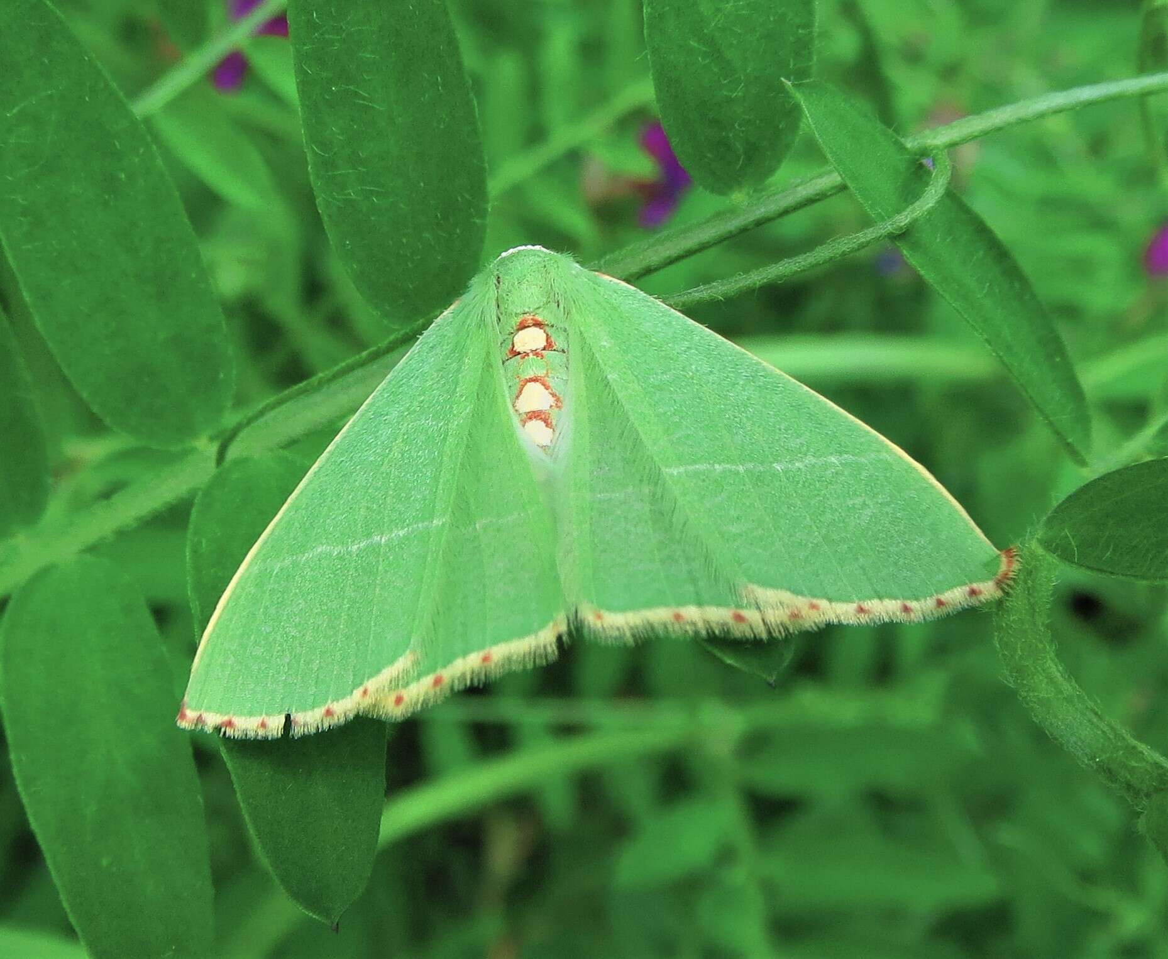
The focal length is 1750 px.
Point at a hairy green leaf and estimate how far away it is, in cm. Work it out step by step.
Location: (288, 772)
Endpoints: (225, 467), (337, 916)
Apparent size = √((337 - 225)² + (916 - 467)²) = 463 px
Physical size ≈ 1.2 cm
Depth = focal length × physical size / apparent size = 1750 × 1.2 / 463 = 4.5 cm
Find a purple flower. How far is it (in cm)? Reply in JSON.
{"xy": [665, 179], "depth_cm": 7.8}
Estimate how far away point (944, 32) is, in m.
0.079
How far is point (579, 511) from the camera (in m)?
0.049
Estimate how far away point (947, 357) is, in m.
0.078
